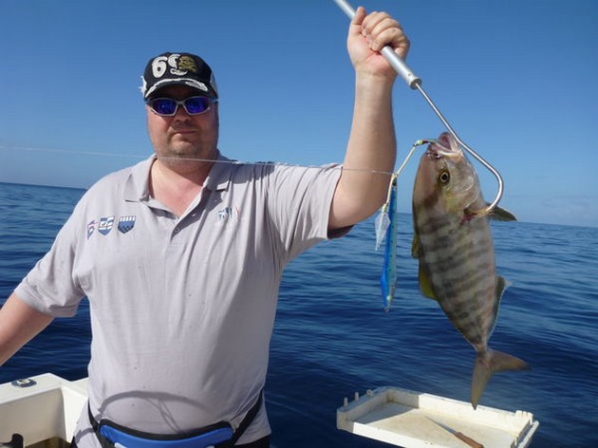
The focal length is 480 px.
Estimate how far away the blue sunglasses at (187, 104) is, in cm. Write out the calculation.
Edges: (147, 104), (216, 100)
Real size ≈ 16.0 cm
Size in the image = √((216 − 147)² + (104 − 100)²) = 69 px
Distance from the camera = focal length × real size ÷ size in the image = 480 × 16.0 ÷ 69 = 111.3 cm
